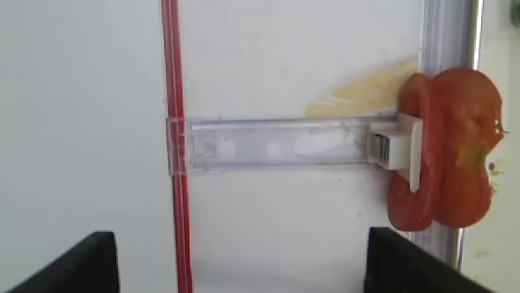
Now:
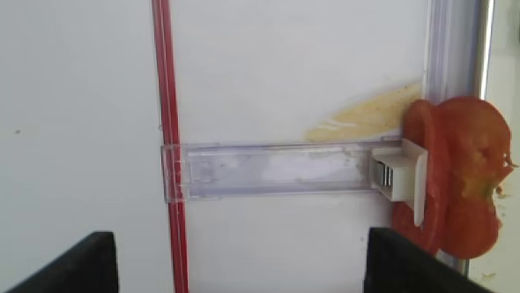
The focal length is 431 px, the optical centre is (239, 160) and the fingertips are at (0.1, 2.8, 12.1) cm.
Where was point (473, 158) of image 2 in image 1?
[466, 127]
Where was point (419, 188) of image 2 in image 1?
[415, 157]
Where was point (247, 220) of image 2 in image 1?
[248, 194]
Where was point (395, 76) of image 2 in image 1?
[392, 52]
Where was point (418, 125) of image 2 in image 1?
[413, 99]
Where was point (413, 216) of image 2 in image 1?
[409, 185]
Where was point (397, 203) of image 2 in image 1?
[394, 176]
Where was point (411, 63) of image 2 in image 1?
[407, 41]
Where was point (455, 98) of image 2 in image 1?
[449, 69]
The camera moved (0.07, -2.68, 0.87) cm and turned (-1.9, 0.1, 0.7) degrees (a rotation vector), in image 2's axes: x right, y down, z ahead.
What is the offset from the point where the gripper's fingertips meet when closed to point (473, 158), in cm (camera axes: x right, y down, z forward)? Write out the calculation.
Same point in image 1: (466, 127)
Lens distortion: small
Without the rotation = (466, 127) rotated by (1.9, -0.1, -0.7) degrees = (465, 110)
Parallax in y = 110 - 158 = -48 px
Pixels from centre = 110 - 160 = -50 px
Depth = (focal length × move down - pixels from centre × move ahead) / parallax = (431 × (-2.68) - (-50) × 0.87) / (-48) = (-1155.08 - (-43.5)) / (-48) = -1111.58 / (-48) = 23.2 cm
Right of the camera = (x - centre x) × depth / focal length = (473 - 239) × 23.2 / 431 = 12.6 cm
Down from the camera = (y - centre y) × depth / focal length = (158 - 160) × 23.2 / 431 = -0.1 cm
From the fingertips = (right, down, depth) - fingertips = (12.6, -0.1, 23.2) - (0.1, 2.8, 12.1) = (12.5, -2.9, 11.1) cm
Would the fingertips close on that exact spot? no
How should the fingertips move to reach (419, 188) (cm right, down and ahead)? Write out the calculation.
Same point in image 1: (415, 157)
Lens distortion: small
Without the rotation = (415, 157) rotated by (1.9, -0.1, -0.7) degrees = (414, 141)
Parallax in y = 141 - 188 = -47 px
Pixels from centre = 141 - 160 = -19 px
Depth = (focal length × move down - pixels from centre × move ahead) / parallax = (431 × (-2.68) - (-19) × 0.87) / (-47) = (-1155.08 - (-16.53)) / (-47) = -1138.55 / (-47) = 24.2 cm
Right of the camera = (x - centre x) × depth / focal length = (419 - 239) × 24.2 / 431 = 10.1 cm
Down from the camera = (y - centre y) × depth / focal length = (188 - 160) × 24.2 / 431 = 1.6 cm
From the fingertips = (right, down, depth) - fingertips = (10.1, 1.6, 24.2) - (0.1, 2.8, 12.1) = (10.0, -1.2, 12.1) cm
Would the fingertips close on that exact spot? no
